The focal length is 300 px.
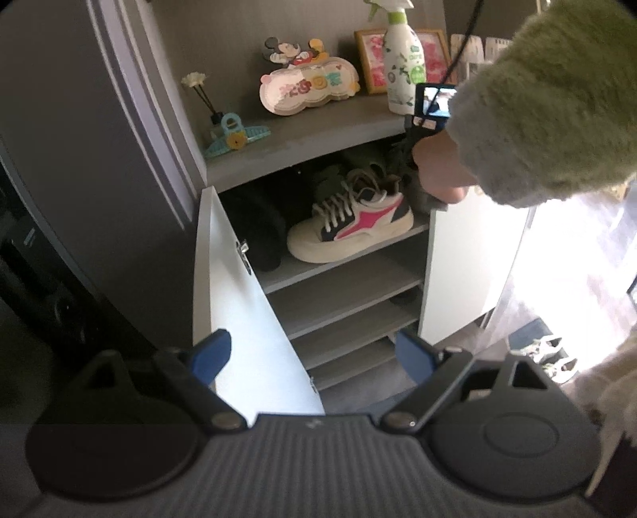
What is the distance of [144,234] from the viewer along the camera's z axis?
0.342m

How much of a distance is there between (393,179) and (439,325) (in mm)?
579

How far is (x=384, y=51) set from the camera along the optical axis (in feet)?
1.379

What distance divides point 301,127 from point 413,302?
64.4 centimetres

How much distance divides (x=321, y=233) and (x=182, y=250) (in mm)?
285

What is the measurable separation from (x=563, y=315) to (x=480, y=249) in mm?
876

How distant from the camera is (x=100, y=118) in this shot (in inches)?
8.82

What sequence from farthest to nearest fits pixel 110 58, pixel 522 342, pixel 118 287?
pixel 522 342 → pixel 118 287 → pixel 110 58

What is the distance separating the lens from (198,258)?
297 millimetres

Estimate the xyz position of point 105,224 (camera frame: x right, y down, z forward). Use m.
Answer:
(-0.279, -0.054, 0.310)

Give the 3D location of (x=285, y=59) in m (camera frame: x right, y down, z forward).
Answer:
(-0.078, -0.466, 0.550)

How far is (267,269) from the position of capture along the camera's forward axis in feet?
2.003

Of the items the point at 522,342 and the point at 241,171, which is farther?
the point at 522,342

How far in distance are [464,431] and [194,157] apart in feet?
1.519

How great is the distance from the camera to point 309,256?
23.74 inches

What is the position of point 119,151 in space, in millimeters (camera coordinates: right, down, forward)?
(-226, -129, 260)

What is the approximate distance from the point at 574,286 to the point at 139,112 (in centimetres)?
182.3

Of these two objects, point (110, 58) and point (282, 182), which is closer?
point (110, 58)

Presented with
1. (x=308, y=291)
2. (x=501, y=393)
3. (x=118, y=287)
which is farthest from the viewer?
(x=308, y=291)

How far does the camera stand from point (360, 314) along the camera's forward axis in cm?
93.2

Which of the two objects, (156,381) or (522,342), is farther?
(522,342)

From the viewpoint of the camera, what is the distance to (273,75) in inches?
21.99

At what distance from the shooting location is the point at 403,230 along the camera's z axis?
24.40 inches
